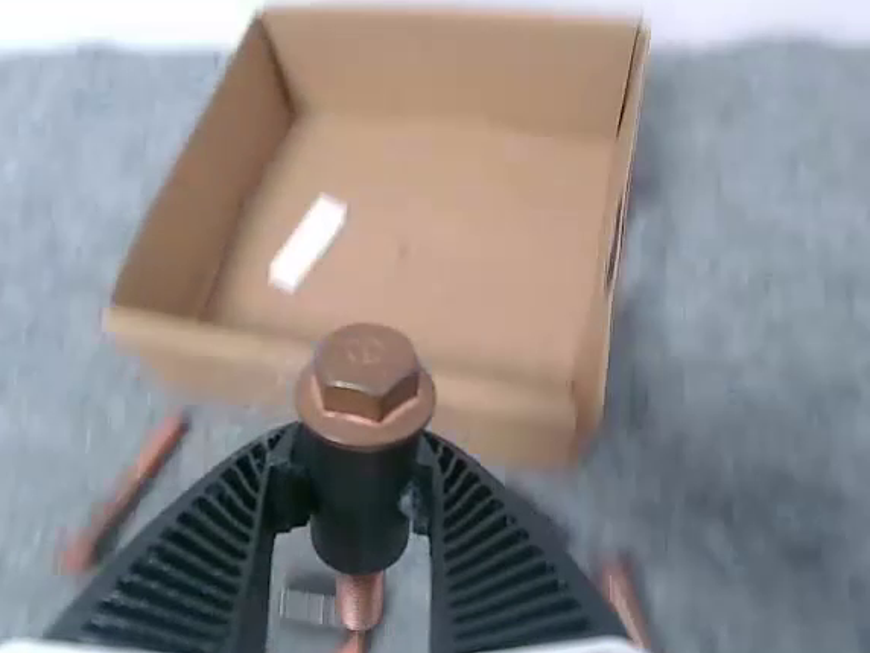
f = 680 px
What width must the gripper clear to close on the bolt located at 364,366? Answer in millimetres. Roughly is fine.

roughly 16 millimeters

Is it the cardboard box or the bolt located at 364,366 that's closer to the camera?

The bolt is closer to the camera.

